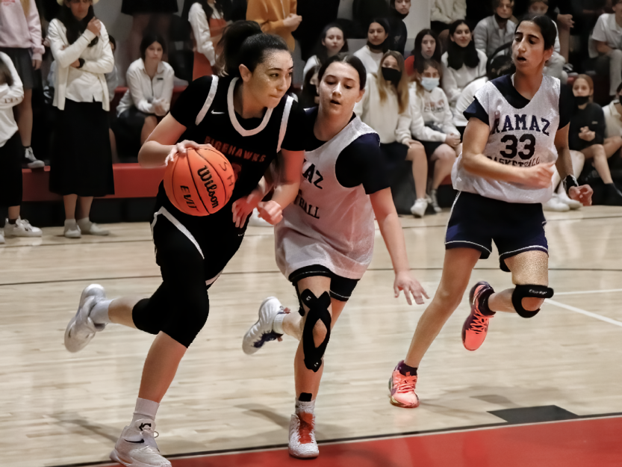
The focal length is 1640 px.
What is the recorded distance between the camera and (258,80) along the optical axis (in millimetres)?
5266

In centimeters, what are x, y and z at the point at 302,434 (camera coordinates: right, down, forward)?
(-3, 69, 560)

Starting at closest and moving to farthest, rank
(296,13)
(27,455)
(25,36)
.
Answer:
(27,455), (25,36), (296,13)

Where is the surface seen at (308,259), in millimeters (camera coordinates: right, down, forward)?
(-8, 92, 5801)

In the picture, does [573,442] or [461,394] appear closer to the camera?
[573,442]

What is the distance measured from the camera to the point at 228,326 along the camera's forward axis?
30.2 feet

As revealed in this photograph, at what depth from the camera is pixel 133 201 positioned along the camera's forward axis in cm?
1706

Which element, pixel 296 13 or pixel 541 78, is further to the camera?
pixel 296 13

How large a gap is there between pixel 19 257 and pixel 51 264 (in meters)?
0.71

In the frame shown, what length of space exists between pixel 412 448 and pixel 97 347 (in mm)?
3043

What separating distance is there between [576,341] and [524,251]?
2.08 m

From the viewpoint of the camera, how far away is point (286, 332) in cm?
690

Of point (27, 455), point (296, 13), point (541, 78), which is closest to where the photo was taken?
point (27, 455)

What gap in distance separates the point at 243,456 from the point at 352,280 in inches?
34.5

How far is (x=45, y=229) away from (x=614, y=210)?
22.1 ft

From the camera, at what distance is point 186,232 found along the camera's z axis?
542 centimetres

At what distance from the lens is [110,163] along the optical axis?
15510mm

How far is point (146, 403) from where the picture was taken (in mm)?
5235

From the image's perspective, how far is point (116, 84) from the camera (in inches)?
680

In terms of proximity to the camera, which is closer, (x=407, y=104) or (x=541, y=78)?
(x=541, y=78)

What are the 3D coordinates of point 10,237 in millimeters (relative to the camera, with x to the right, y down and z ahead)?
(-2757, 41, 15066)

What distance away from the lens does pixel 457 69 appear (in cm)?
1928

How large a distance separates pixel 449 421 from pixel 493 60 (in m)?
11.3
